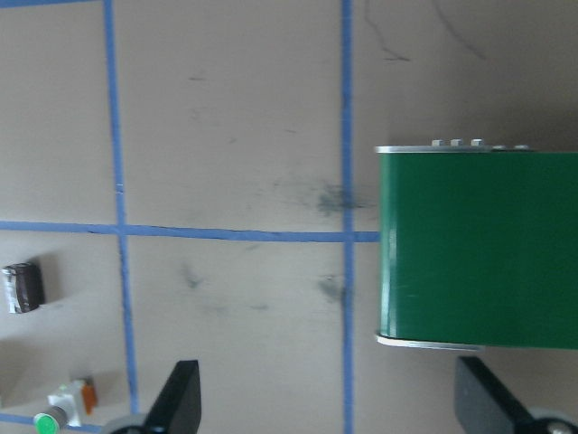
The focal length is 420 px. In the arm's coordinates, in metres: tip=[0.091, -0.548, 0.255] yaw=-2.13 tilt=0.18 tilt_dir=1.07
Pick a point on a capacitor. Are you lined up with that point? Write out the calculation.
Capacitor: at (23, 278)
Going straight down, the gripper lands at: (351, 246)
Offset right in the picture ≈ -0.362 m
Offset up in the picture ≈ -0.041 m
Picture right, in the arm's axes = (cos(yaw), sin(yaw)) = (cos(-2.13), sin(-2.13)) = (-0.531, -0.848)
Picture up, in the arm's axes = (-sin(yaw), cos(yaw)) = (0.848, -0.531)
Move = offset right · picture right + offset up · picture up = -0.362 · (-0.531, -0.848) + (-0.041) · (0.848, -0.531) = (0.157, 0.329) m
Goal = tip + move = (0.091, -0.548) + (0.157, 0.329) = (0.248, -0.219) m
Length of the move = √(0.157² + 0.329²) = 0.365 m
Lined up (within 0.02 m)? 0.365 ≥ 0.02, so no
